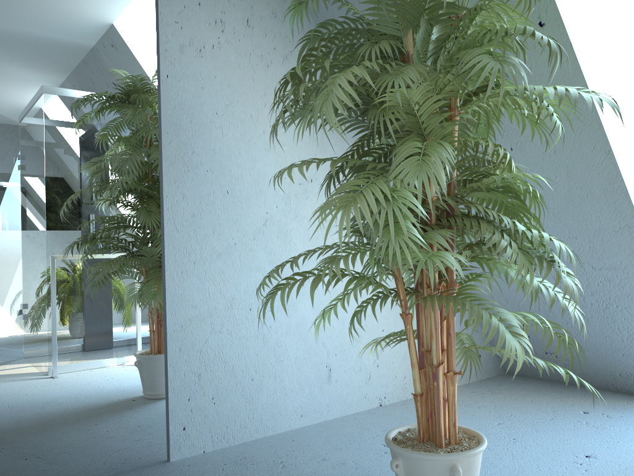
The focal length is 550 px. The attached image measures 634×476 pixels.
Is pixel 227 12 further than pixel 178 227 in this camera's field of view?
Yes

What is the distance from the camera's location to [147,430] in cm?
213

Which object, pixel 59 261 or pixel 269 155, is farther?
pixel 269 155

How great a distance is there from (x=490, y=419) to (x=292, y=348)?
0.98 m

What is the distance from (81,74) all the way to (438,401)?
66.8 inches

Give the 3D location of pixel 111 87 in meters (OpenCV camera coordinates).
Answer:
(-0.79, -0.58, 2.11)

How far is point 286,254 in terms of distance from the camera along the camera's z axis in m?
2.54

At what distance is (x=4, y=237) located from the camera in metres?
1.87

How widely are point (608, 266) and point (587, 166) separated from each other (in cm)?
53

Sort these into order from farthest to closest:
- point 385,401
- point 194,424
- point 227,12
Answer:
point 385,401 > point 227,12 > point 194,424

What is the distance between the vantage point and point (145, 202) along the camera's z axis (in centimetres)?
217

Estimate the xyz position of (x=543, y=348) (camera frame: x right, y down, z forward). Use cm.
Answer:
(129, 63, 313)

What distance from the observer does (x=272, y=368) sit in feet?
8.09

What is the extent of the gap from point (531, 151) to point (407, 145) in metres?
1.28

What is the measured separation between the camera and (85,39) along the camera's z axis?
2060 millimetres

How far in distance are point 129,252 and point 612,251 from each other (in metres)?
2.05

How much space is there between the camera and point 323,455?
2.18 m

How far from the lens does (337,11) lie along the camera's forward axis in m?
2.57

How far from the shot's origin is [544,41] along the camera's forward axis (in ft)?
3.78

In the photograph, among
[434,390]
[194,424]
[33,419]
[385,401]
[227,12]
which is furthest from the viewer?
[385,401]

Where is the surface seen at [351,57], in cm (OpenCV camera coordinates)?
(10, -49, 150)

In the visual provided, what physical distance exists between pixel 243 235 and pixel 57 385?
925mm

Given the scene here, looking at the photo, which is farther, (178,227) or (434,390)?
(178,227)
